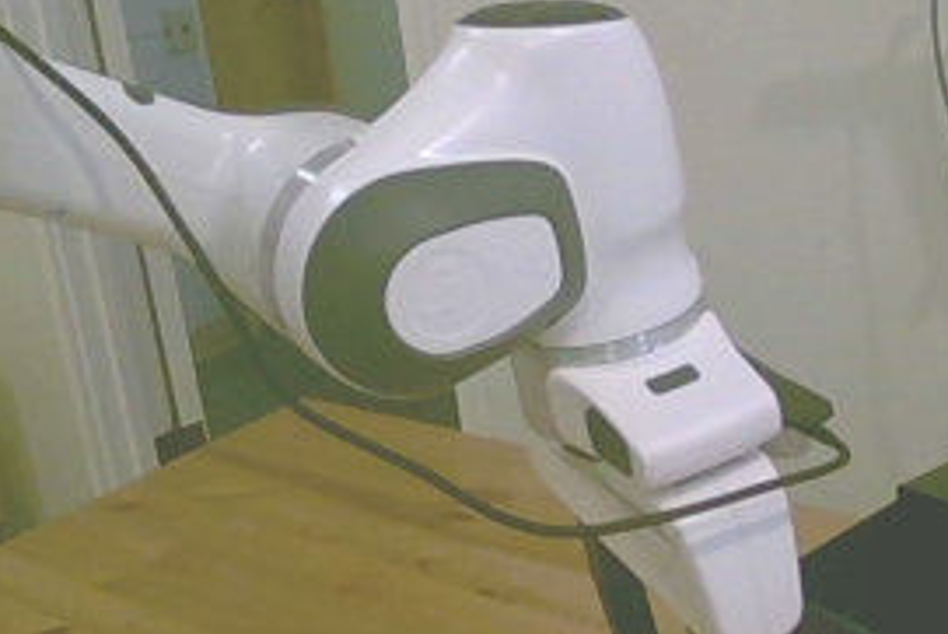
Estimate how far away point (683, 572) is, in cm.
55.5
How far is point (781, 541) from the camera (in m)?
0.533
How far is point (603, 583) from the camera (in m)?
0.686
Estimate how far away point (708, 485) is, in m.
0.530
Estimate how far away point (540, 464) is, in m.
0.693
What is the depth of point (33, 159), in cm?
52.8
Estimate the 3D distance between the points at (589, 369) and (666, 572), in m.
0.094
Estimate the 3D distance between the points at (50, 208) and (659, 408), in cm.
25.0
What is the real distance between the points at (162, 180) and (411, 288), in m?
0.138
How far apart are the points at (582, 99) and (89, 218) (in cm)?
20.3
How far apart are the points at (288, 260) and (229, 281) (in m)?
0.087
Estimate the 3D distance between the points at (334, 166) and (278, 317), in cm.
6.3
